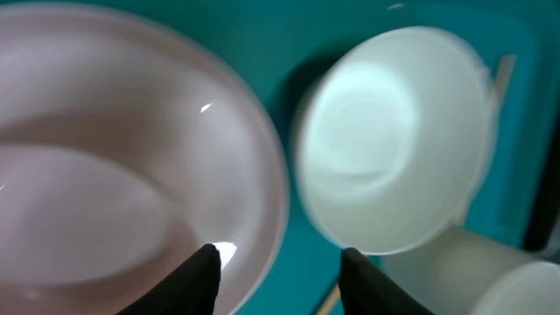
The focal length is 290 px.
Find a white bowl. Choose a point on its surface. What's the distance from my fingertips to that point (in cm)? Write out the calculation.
Where the fingertips would meet: pixel (278, 258), depth ≈ 9.5 cm
White bowl: pixel (394, 136), depth ≈ 18.9 cm
Ahead = object depth - fingertip depth = 18.9 - 9.5 = 9.4 cm
Right of the fingertips ≈ 7.6 cm
Down from the fingertips ≈ -4.9 cm
Straight-line distance = √(ahead² + right² + down²) = √(9.4² + 7.6² + (-4.9)²) = 13.0 cm
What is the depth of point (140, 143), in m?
0.15
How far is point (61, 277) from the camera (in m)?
0.15
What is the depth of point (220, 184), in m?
0.17
